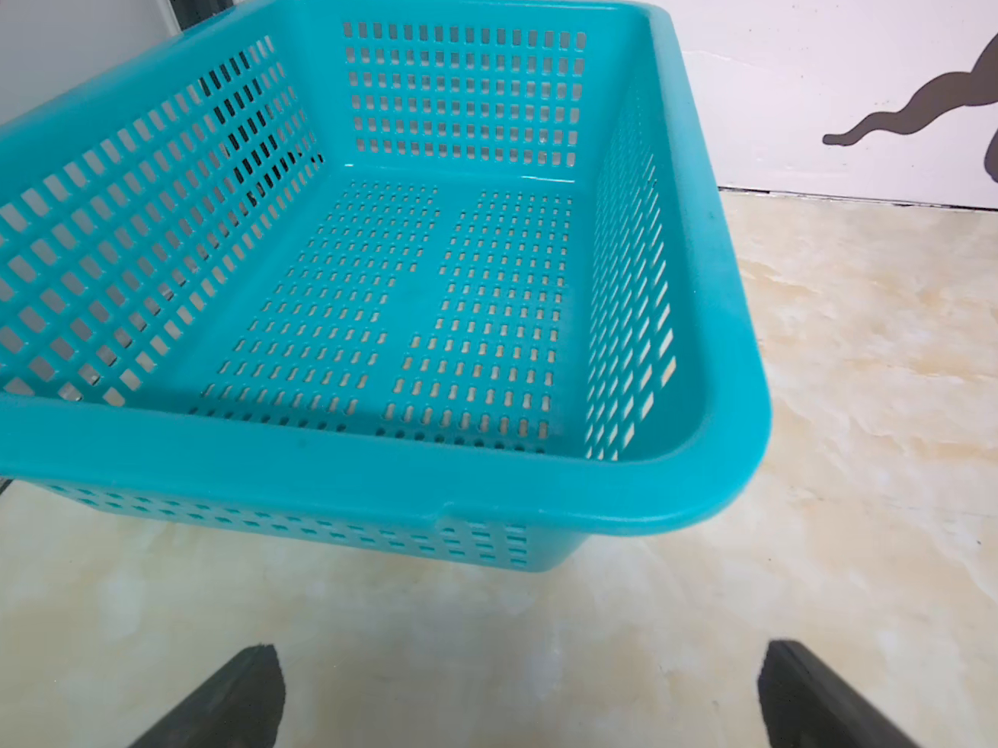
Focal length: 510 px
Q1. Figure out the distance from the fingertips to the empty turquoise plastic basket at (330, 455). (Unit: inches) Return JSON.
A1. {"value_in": 2.0}

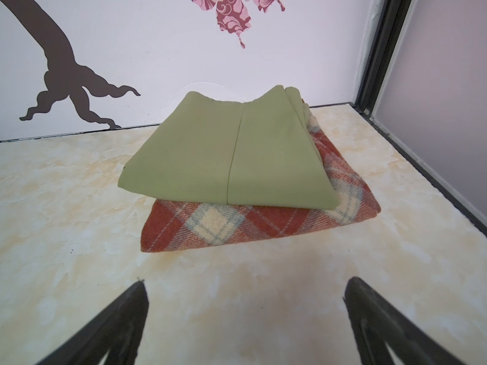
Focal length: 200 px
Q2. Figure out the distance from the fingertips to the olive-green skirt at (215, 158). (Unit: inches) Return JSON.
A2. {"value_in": 6.2}

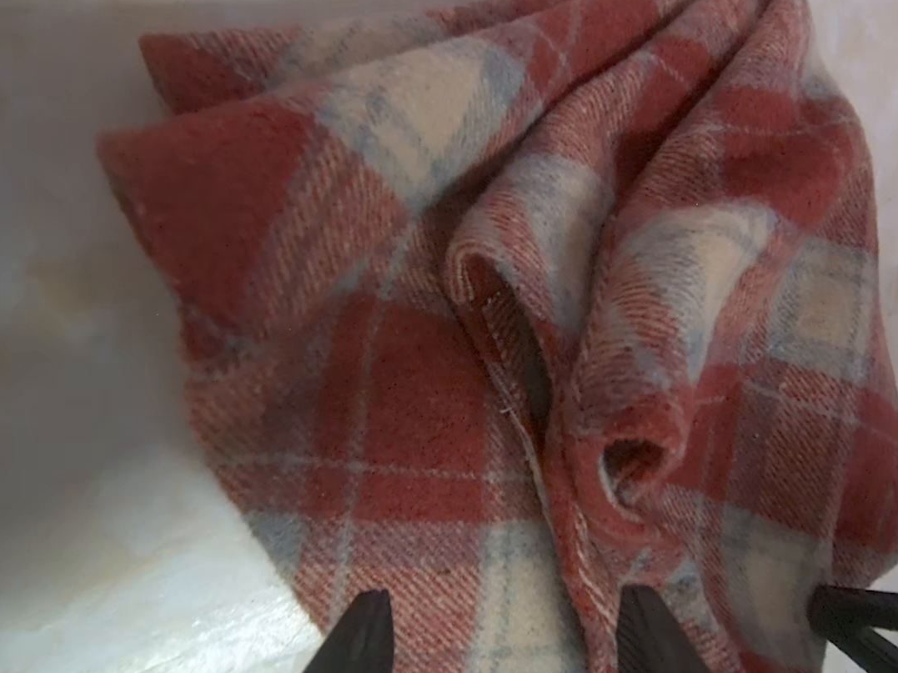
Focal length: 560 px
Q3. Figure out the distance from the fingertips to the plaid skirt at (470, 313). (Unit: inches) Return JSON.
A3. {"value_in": 2.7}

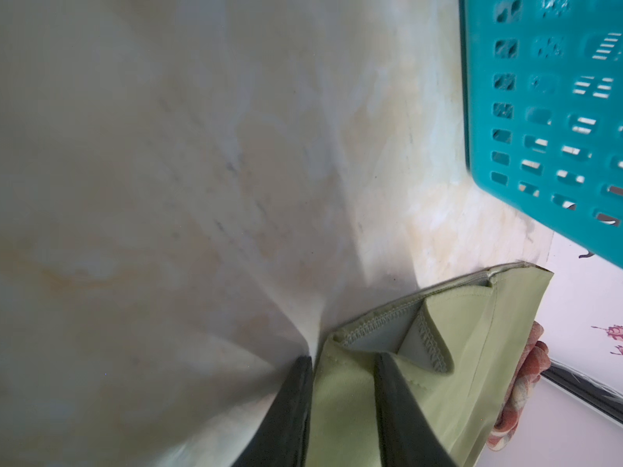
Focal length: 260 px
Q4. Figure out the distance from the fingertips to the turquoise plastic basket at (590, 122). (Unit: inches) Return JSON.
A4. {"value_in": 4.7}

